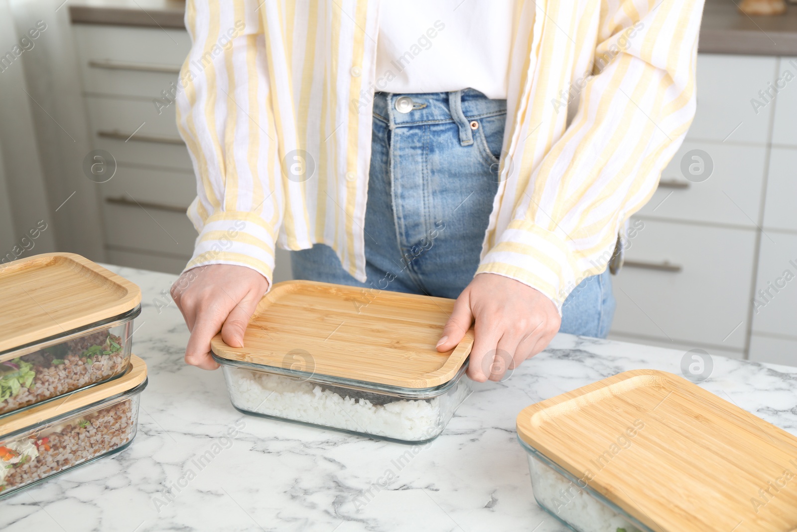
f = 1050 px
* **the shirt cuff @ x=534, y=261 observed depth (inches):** 34
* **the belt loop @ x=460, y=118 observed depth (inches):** 38
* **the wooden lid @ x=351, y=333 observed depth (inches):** 33
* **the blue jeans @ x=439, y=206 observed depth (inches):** 40
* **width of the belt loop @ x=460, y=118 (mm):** 12
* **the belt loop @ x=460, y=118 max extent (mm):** 51
